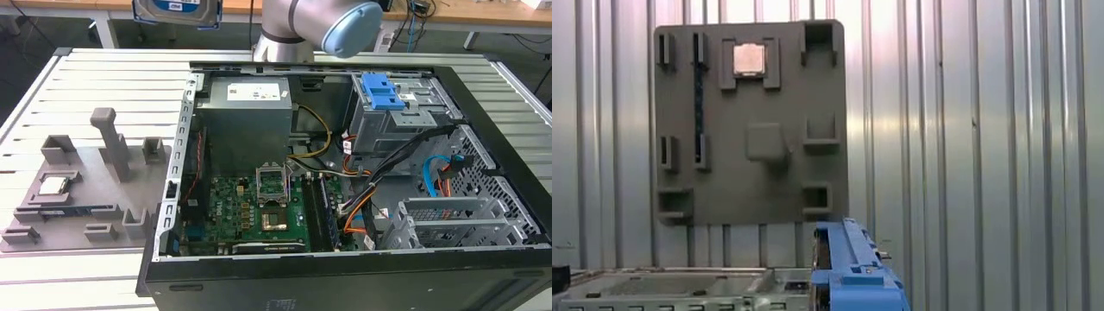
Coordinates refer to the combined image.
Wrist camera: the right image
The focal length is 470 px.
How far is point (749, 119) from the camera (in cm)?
51.1
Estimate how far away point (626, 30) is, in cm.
51.8
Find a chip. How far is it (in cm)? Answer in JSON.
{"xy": [749, 59], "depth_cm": 49.8}
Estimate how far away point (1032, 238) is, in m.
0.52
